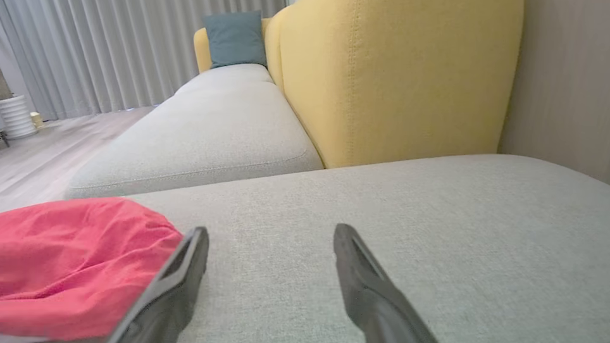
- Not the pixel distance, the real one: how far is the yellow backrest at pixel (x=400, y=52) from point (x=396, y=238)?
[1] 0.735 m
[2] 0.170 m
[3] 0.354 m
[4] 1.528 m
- 3
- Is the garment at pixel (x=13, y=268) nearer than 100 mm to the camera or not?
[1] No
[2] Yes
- 1
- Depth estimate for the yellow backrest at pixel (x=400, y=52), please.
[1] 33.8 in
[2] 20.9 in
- 2
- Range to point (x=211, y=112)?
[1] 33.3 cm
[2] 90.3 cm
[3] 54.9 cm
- 2
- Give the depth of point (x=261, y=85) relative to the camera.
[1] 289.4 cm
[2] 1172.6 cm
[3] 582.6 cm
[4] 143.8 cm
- 4
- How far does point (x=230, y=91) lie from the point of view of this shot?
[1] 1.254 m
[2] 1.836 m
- 1
